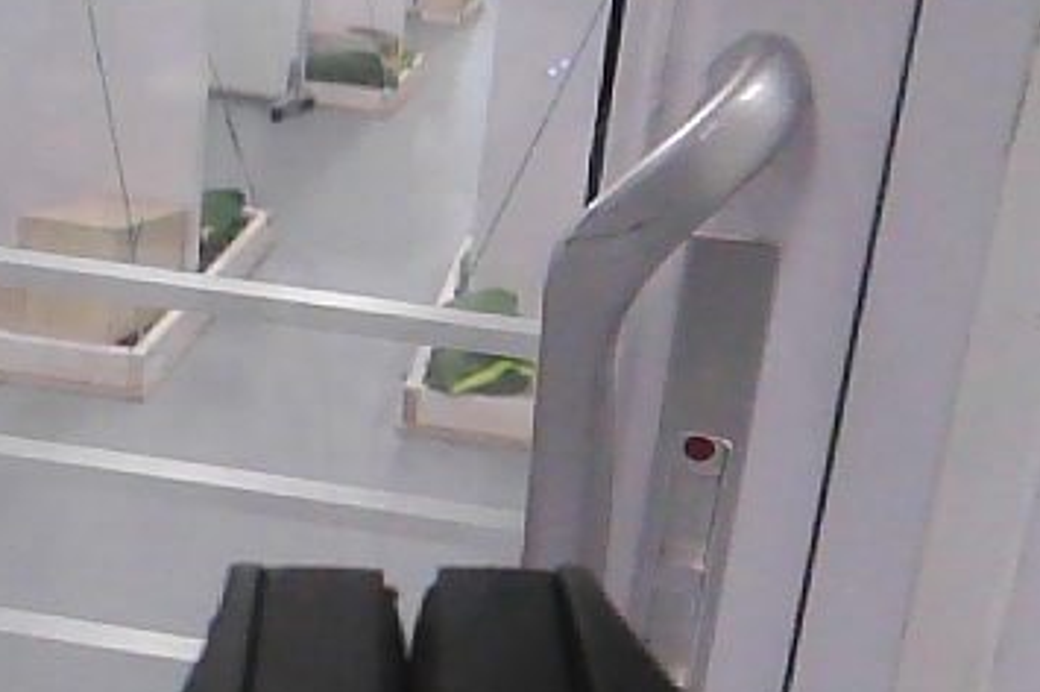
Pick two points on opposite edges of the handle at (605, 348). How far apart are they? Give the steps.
True size ≈ 15.3 cm
Endpoints: (525, 532), (742, 38)
Size in the image = sqrt((742 - 525)^2 + (532 - 38)^2) = 540 px
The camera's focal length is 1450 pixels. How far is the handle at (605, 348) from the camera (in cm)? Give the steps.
Distance = focal length * true size / size in the image = 1450 * 15.3 / 540 = 41.1 cm
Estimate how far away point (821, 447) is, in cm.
44.9
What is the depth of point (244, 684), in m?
0.099
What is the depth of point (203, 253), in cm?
47.6
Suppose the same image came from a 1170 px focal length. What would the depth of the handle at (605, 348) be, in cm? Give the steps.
Distance = focal length * true size / size in the image = 1170 * 15.3 / 540 = 33.1 cm
